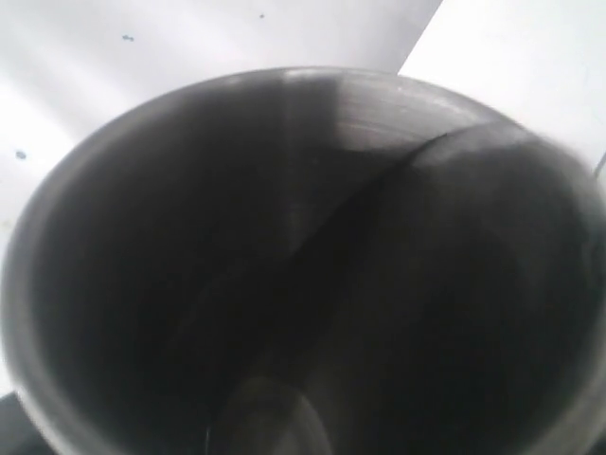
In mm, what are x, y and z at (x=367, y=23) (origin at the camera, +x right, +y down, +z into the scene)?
(76, -211, 539)

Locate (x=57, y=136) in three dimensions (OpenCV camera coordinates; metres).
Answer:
(-0.259, -0.074, 0.500)

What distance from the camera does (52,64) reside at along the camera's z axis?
18.14 inches

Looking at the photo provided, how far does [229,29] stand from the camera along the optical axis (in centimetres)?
49.7

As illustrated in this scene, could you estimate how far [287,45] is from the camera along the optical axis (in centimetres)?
52.4

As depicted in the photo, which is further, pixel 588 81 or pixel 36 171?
pixel 36 171

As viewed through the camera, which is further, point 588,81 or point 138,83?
point 138,83

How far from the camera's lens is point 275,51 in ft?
1.716

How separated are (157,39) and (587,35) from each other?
15.27 inches

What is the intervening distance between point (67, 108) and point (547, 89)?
0.453 meters

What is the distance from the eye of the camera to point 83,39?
0.459 metres

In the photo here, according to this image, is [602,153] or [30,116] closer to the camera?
[602,153]

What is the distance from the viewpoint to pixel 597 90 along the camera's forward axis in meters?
0.338

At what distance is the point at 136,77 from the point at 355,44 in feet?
0.813

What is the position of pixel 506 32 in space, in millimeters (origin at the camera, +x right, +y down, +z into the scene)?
(195, -165, 448)

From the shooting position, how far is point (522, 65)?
0.413 metres

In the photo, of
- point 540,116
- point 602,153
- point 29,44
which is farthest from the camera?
point 29,44

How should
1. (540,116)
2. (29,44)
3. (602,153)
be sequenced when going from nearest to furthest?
(602,153) < (540,116) < (29,44)

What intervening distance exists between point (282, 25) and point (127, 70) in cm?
17.2

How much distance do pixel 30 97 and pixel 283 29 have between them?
268 millimetres

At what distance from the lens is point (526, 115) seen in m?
0.388

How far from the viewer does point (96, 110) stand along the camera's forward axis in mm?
498

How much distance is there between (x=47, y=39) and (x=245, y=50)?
192 millimetres
